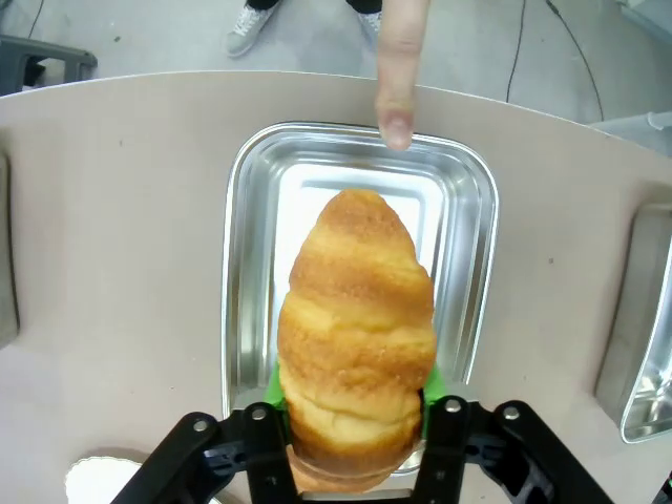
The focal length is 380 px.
Looking at this photo, is the point at [586, 63] or the point at [421, 310] farther from where the picture was taken?
[A] the point at [421, 310] [B] the point at [586, 63]
B
Work out how far the point at [586, 63] is from the point at [429, 485].
[A] 275 cm [B] 148 cm [C] 512 cm
B
is the point at [571, 286] nearer to camera compared to the point at [366, 350]
[A] No [B] Yes
A
Which is farther from the spot the photo was taken from, the point at [247, 343] or the point at [429, 485]?
[A] the point at [247, 343] [B] the point at [429, 485]
A
Let me know the depth of the point at [392, 156].
[A] 70 cm [B] 38 cm [C] 130 cm [D] 21 cm
D
Distance from the point at [247, 343] to the point at [392, 156]?
[A] 14 cm [B] 25 cm
A
For the log: distance between the point at [571, 286] and the point at [366, 350]?
[A] 43 cm [B] 10 cm [C] 5 cm [D] 20 cm
D
